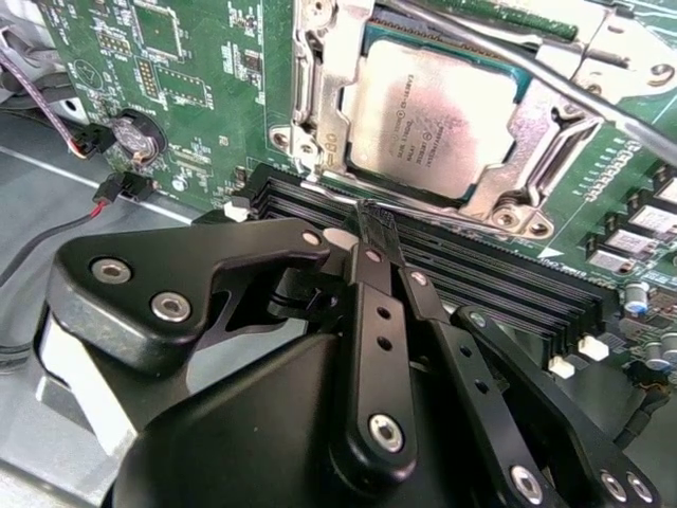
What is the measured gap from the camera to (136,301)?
7.0cm

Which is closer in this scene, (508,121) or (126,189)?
(508,121)

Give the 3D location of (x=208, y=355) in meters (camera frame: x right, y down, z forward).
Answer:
(-0.053, 0.042, 0.171)

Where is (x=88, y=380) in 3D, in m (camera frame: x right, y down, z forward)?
(-0.040, 0.021, 0.067)

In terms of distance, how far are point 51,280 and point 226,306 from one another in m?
0.037

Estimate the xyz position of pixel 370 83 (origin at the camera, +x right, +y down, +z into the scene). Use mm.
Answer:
(9, -46, 115)

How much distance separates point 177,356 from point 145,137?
130 mm

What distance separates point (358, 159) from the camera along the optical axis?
0.136 m

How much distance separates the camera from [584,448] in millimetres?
85

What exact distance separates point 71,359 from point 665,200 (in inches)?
5.56

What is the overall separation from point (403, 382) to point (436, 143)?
0.239 feet

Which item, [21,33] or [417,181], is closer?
[417,181]

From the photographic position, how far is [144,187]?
20.4 cm

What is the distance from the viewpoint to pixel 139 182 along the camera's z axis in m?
0.204

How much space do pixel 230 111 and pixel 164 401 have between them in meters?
0.114

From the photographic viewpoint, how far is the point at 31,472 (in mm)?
139

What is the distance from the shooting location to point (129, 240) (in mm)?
80

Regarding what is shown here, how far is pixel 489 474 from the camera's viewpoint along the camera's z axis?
0.068 m

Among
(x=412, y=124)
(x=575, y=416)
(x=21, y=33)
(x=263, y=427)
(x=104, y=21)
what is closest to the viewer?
(x=263, y=427)

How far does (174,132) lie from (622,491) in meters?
0.180

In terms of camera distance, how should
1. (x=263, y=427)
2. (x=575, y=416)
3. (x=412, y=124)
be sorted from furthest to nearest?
1. (x=412, y=124)
2. (x=575, y=416)
3. (x=263, y=427)

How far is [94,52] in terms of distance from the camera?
154mm
